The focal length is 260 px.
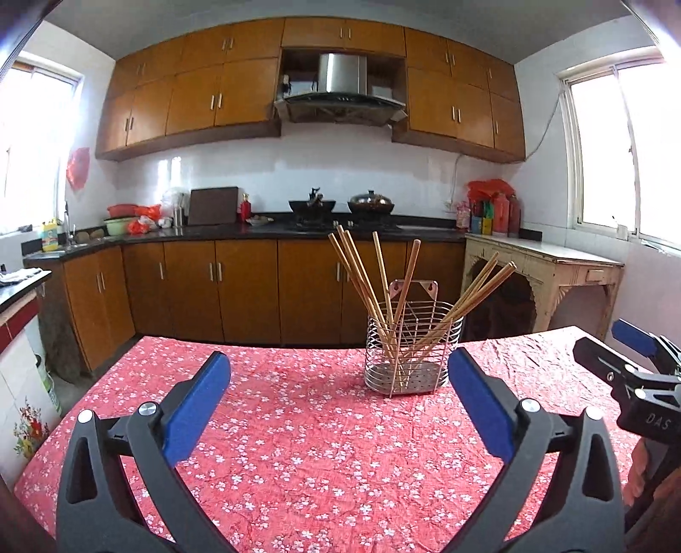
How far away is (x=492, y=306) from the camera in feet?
4.10

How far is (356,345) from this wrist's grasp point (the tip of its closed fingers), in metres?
1.62

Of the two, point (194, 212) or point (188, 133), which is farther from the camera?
point (194, 212)

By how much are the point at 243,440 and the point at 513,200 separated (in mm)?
2315

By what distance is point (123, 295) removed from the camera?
4.492 feet

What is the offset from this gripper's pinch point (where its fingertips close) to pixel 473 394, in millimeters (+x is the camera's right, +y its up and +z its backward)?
(51, -10, 47)

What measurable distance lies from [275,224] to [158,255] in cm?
82.0

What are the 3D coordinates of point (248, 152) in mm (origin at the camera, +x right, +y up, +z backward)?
(-717, 975, -1823)

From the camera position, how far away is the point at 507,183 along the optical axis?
196.6 cm

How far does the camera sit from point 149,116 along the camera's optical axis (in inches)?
51.06

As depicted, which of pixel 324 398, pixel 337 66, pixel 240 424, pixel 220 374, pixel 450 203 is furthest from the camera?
pixel 450 203

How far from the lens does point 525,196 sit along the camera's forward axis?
1751mm

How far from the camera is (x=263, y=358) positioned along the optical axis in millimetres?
468

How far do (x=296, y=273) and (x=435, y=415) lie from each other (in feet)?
4.16

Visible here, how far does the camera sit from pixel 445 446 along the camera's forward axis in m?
0.27

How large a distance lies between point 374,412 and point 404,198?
193.3cm

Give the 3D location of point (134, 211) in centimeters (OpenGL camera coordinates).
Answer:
(-165.9, 52.5, -160.0)

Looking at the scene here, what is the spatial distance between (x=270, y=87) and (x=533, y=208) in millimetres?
2188

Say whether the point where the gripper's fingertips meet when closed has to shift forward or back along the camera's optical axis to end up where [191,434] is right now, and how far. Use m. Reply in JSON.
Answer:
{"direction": "back", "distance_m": 0.062}

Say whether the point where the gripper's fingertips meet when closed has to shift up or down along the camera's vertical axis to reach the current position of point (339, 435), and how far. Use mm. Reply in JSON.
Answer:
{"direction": "down", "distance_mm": 173}

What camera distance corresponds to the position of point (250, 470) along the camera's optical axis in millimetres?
227

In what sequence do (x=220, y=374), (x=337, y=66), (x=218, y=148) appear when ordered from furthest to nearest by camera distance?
(x=218, y=148), (x=337, y=66), (x=220, y=374)

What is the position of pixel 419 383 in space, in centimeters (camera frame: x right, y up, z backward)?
(13.2, -17.8, -39.7)

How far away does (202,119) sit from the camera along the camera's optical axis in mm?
1378

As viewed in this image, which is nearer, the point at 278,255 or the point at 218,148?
the point at 278,255

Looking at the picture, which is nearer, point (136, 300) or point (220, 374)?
point (220, 374)

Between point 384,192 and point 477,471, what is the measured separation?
200.8cm
